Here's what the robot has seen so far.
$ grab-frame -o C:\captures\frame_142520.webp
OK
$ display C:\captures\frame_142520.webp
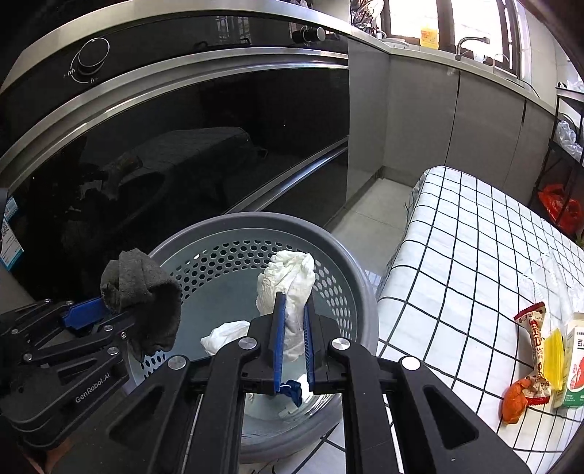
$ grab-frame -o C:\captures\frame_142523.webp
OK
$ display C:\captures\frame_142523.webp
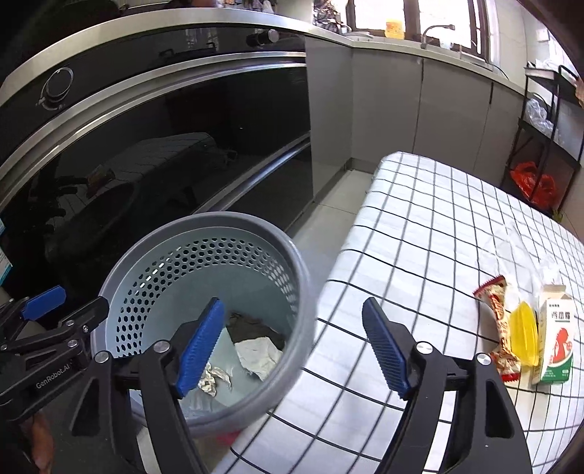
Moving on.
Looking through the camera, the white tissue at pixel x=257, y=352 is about 352 mm away.
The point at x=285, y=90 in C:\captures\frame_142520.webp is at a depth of 384 mm.
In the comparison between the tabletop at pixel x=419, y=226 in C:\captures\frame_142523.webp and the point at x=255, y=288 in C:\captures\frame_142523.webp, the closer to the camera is the tabletop at pixel x=419, y=226 in C:\captures\frame_142523.webp.
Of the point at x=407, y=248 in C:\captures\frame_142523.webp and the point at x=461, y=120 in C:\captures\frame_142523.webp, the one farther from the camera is the point at x=461, y=120 in C:\captures\frame_142523.webp.
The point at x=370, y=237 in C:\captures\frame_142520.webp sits 881 mm from the camera.
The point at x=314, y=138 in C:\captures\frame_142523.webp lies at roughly 765 mm from the camera.
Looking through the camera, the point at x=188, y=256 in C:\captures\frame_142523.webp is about 314 mm away.
